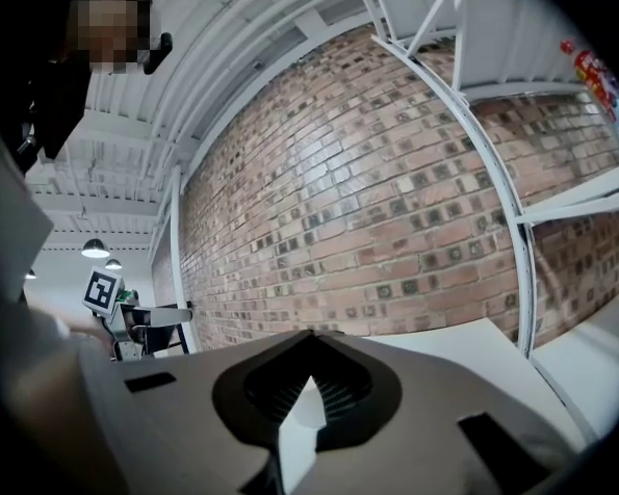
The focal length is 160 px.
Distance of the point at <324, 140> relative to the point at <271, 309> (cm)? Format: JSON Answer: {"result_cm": 80}
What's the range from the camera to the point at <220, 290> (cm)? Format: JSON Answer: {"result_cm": 103}
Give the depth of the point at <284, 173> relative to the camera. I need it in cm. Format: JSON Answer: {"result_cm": 69}
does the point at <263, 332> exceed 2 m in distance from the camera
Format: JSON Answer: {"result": false}
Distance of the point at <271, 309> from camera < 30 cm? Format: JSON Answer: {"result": false}
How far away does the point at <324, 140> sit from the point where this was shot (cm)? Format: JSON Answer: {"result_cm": 58}
